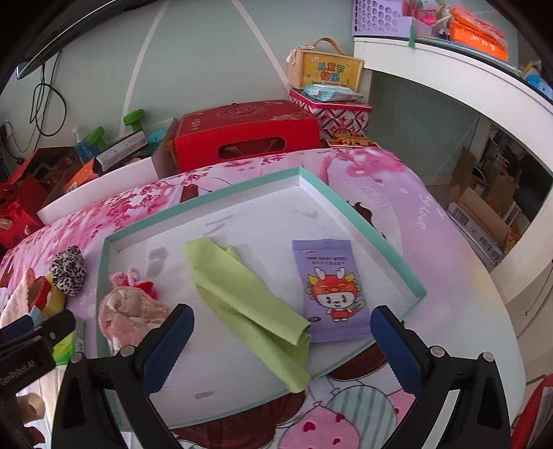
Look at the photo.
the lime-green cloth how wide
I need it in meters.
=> 0.05 m
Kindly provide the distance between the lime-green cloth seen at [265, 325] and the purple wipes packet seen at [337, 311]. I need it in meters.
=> 0.06 m
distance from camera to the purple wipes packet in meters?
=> 0.16 m
